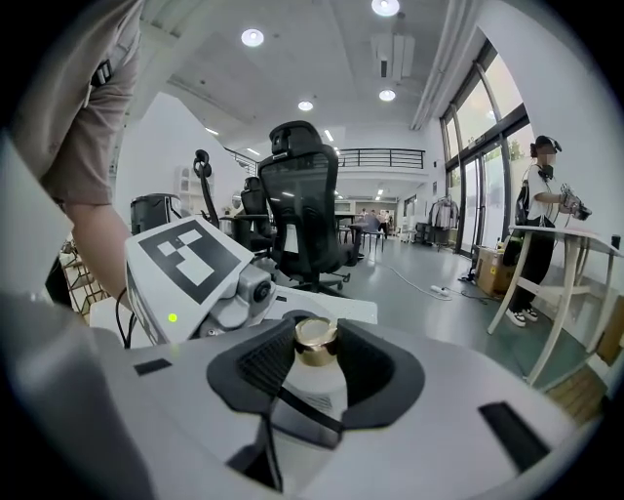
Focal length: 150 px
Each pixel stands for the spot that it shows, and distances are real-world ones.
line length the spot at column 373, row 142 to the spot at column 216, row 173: 19.2 feet.
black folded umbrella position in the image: Not in the image.
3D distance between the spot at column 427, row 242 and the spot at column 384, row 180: 9.5 feet.
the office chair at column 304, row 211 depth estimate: 2.6 feet.
